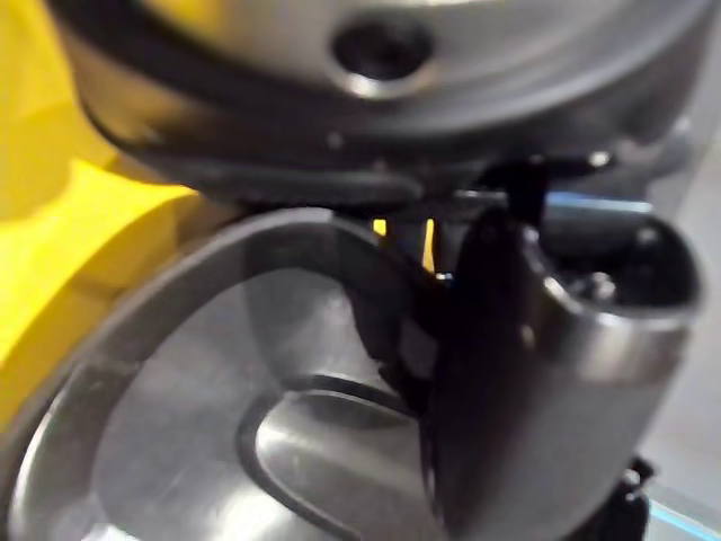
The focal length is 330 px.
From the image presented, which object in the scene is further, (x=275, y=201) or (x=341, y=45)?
(x=275, y=201)

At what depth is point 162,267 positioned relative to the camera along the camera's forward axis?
0.249ft

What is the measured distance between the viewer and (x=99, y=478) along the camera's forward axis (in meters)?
0.086

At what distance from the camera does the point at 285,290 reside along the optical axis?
8.8cm

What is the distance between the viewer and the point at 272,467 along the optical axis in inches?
3.95

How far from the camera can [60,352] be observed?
0.327 feet

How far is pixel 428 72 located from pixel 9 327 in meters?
0.130

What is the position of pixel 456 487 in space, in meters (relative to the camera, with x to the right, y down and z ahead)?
(0.015, 0.037, 0.063)

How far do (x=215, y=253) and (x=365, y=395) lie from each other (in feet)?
0.179

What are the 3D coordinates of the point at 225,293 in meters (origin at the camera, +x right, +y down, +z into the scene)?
(-0.039, 0.001, 0.086)

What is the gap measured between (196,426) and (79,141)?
0.096m

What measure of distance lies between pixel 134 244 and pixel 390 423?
0.096 meters

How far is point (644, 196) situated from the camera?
0.051m

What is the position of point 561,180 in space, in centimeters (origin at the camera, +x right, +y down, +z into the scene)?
(2.8, -1.6, 5.1)

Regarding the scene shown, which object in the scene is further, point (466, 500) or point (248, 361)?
point (248, 361)

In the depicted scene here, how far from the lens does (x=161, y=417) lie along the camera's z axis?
3.54 inches

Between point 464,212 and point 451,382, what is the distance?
3.4cm

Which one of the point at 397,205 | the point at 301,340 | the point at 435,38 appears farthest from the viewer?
the point at 301,340

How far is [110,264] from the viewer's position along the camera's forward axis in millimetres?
106

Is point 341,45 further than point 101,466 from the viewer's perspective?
No

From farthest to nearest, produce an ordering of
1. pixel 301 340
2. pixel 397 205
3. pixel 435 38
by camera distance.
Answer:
pixel 301 340 > pixel 397 205 > pixel 435 38

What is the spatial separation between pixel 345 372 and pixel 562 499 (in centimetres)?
5.7

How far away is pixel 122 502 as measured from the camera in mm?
89
